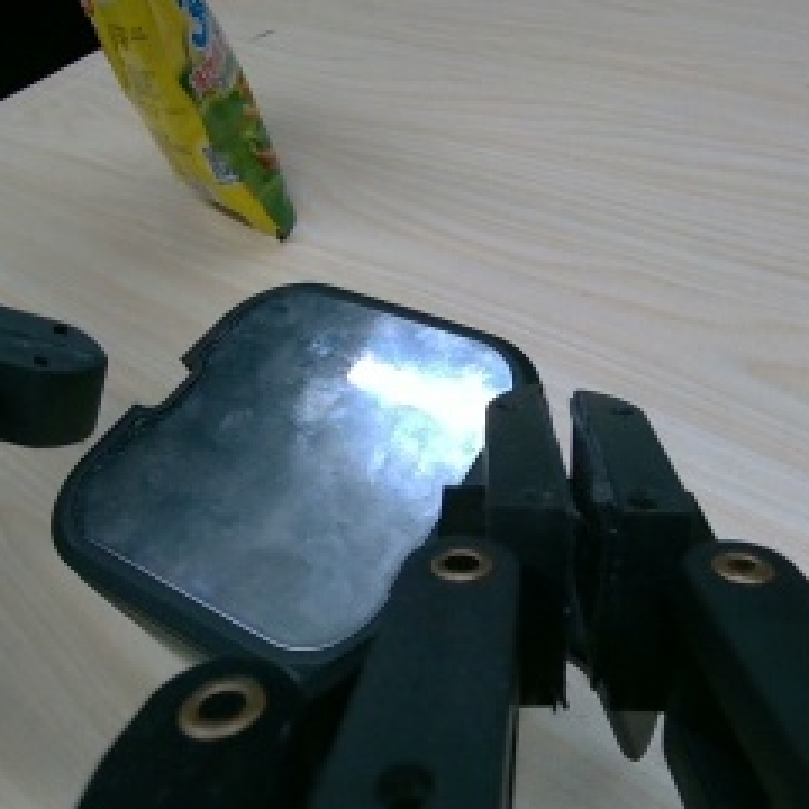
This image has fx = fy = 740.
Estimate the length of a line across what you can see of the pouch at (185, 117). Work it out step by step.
True size ~ 4.4 cm
Endpoints: (153, 134), (246, 88)
Apparent size = sqrt((246 - 153)**2 + (134 - 88)**2) = 104 px
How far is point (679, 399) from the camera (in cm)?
24.0
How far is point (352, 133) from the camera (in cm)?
38.2
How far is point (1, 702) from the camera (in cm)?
20.1
